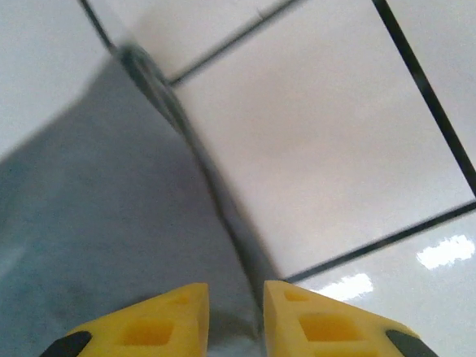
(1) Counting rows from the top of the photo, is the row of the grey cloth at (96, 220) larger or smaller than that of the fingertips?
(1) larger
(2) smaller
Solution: 2
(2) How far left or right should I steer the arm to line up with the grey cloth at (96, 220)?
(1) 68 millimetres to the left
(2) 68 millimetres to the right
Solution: 1
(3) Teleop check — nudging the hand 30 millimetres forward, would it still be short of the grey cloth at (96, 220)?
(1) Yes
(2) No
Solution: 1
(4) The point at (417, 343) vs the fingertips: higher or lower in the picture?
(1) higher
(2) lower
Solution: 2
